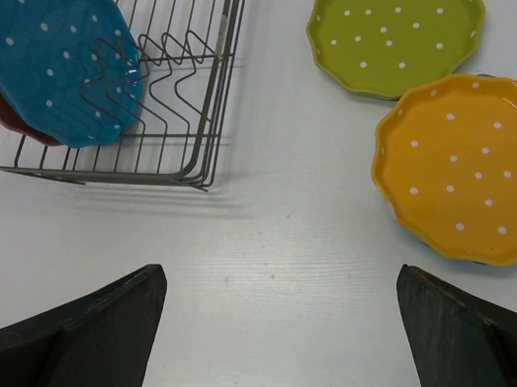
1. Left or right of the claw is the orange plate at pixel (x=480, y=166)?
Right.
2. does the gripper need to shift right to line up with the lime green plate at pixel (x=386, y=38)
Reply YES or NO.
YES.
3. Quick one: depth of the blue plate at pixel (x=60, y=54)? (in inches)
16.0 inches.
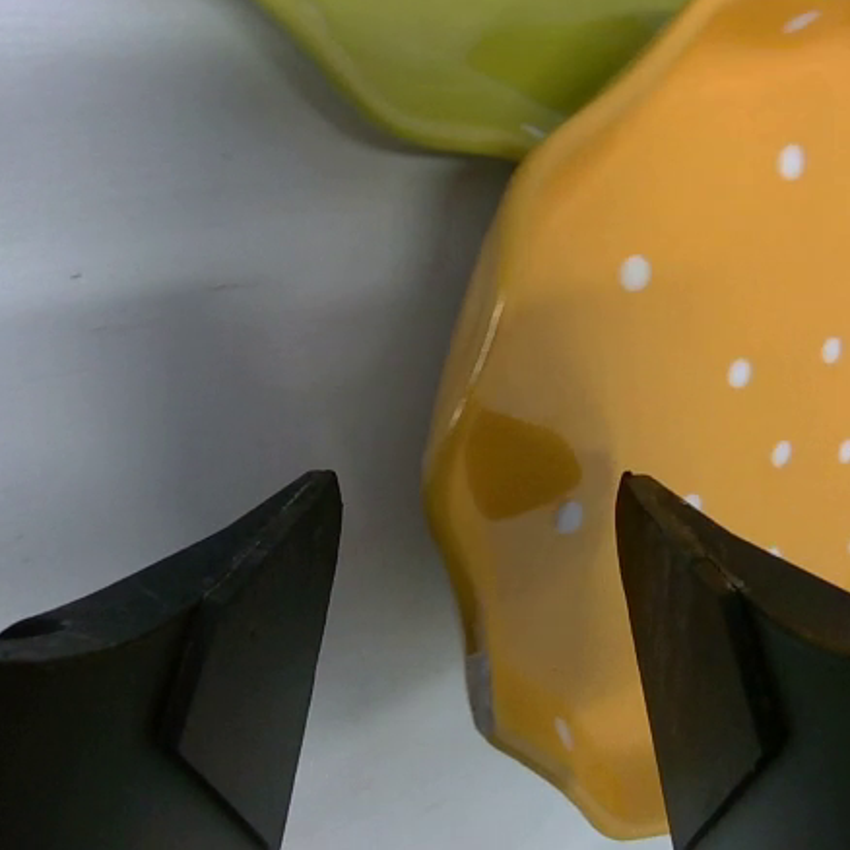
4. Left or right of the claw is the orange plate at pixel (x=763, y=284)?
Right.
5. Quick one: depth of the lime green plate at pixel (x=470, y=32)? (in inches)
5.8 inches.
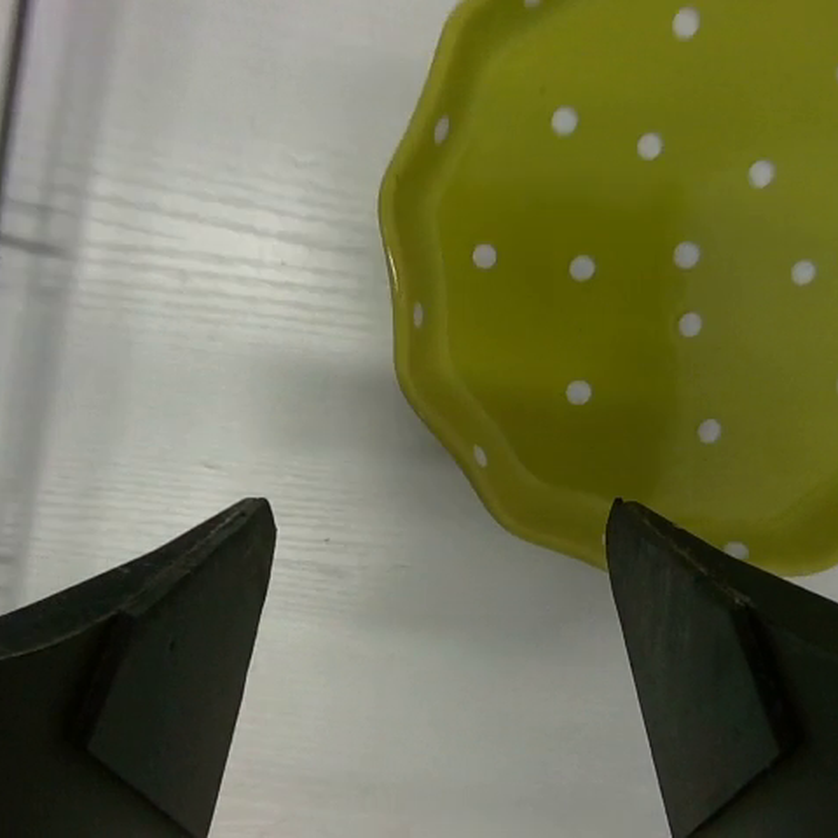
6. Left or right of the claw is the lime green plate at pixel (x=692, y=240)?
Right.
7. Quick one: depth of the lime green plate? (in inches)
7.8 inches.
